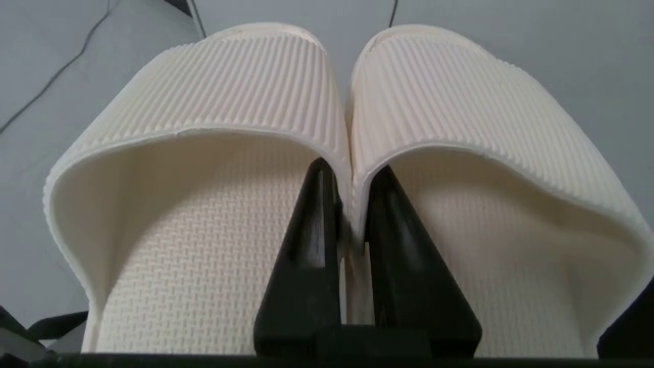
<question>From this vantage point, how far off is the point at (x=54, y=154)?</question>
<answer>about 749 mm</answer>
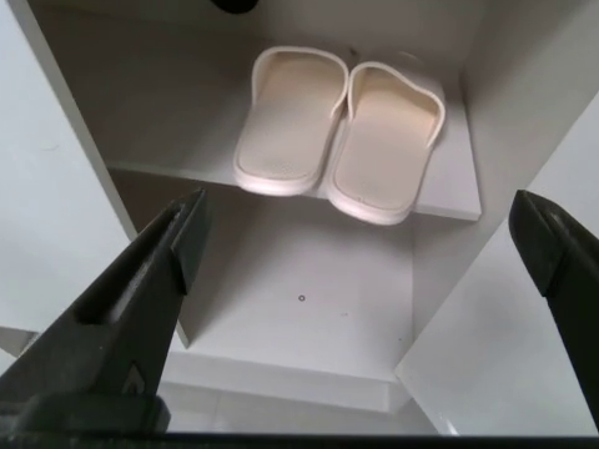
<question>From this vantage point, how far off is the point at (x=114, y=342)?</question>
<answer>about 72 mm</answer>
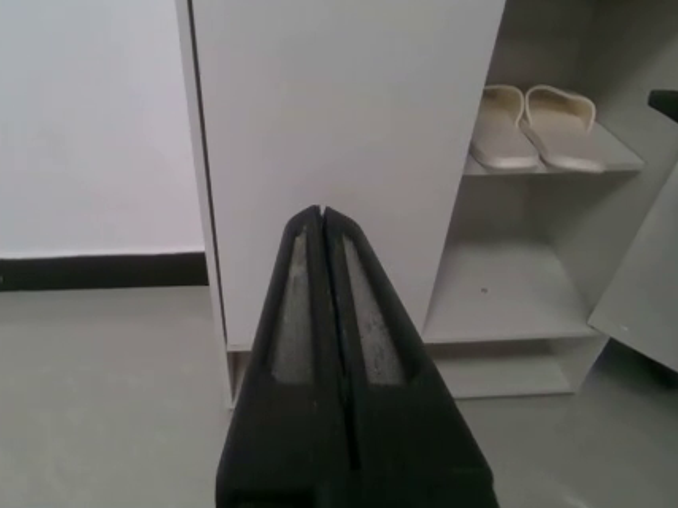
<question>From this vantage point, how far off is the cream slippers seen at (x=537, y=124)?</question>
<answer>about 534 mm</answer>
